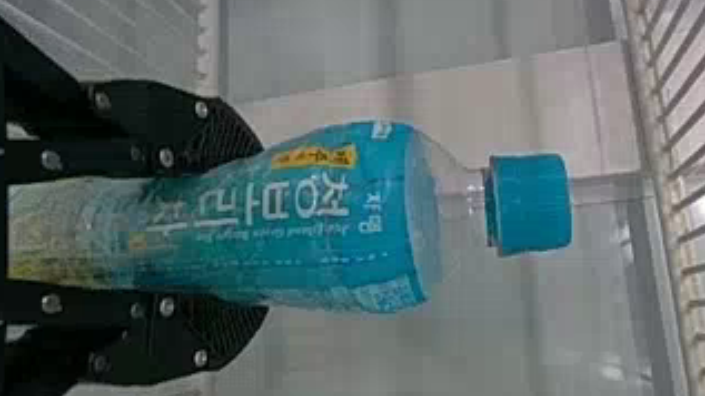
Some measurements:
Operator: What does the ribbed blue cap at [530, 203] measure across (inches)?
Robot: roughly 0.9 inches
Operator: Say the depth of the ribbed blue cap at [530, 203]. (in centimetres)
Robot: Estimated at 12.9 centimetres.
